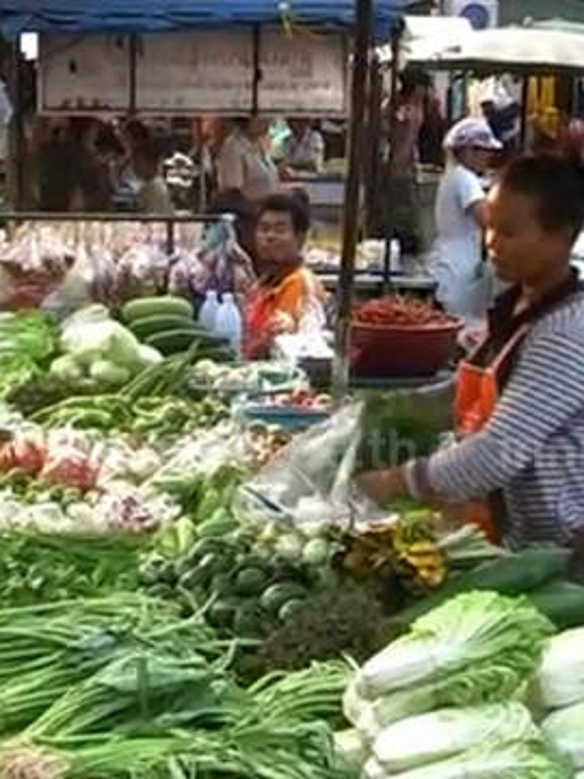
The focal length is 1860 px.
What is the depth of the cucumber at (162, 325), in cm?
714.8
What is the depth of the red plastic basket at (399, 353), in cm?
643.0
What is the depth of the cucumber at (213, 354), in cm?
704.1
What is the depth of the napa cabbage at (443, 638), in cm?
290.0
